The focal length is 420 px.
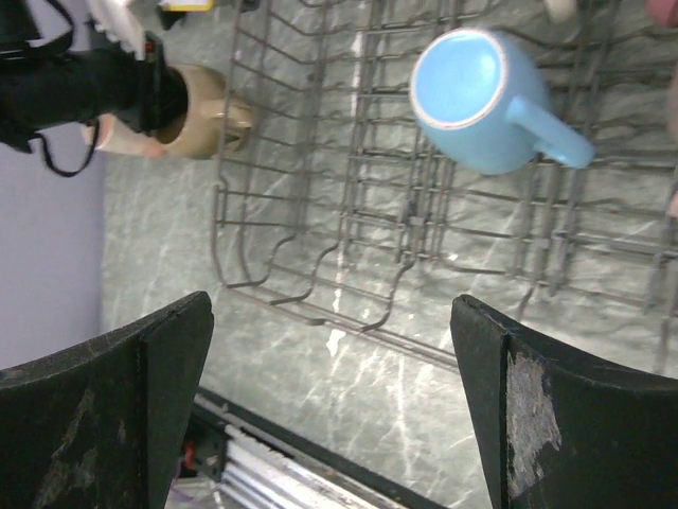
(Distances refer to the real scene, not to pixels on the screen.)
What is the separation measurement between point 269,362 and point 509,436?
0.418 metres

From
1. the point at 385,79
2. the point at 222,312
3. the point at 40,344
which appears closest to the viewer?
the point at 385,79

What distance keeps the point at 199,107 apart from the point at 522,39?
1.010 feet

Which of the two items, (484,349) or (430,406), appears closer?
(484,349)

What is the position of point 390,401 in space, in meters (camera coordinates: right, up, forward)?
(0.041, -0.143, 0.397)

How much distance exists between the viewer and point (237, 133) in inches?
19.16

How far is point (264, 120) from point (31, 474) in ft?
1.515

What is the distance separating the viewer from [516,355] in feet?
0.315

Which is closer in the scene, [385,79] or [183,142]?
[385,79]

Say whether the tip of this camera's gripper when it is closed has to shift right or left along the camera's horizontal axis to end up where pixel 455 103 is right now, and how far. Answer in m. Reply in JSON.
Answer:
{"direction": "right", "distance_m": 0.065}

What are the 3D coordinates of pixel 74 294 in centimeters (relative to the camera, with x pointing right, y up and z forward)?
(-47.7, -7.5, 72.2)

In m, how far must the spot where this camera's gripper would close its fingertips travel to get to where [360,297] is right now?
0.266

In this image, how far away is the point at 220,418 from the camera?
0.544m

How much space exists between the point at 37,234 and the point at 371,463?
630 mm

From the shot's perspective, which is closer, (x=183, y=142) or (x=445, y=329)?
(x=445, y=329)

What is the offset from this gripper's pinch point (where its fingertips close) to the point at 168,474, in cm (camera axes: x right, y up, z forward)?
(-4.4, -4.2, -4.0)

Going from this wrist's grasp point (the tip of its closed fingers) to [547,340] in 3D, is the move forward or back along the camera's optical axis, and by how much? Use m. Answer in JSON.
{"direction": "back", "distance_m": 0.050}

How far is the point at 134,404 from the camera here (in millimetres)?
90

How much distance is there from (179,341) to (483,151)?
0.220 meters

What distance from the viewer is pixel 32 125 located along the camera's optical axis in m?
0.337

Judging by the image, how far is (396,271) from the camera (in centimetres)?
38.9

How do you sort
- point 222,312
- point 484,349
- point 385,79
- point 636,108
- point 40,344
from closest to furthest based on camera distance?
point 484,349
point 636,108
point 385,79
point 222,312
point 40,344

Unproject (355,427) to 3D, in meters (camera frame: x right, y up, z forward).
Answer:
(0.008, -0.179, 0.421)

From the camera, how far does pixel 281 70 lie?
46.6 cm

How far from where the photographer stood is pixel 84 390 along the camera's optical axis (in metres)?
0.072

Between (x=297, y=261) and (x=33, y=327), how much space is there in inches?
20.62

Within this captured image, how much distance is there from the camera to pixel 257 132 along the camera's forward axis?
49.0 cm
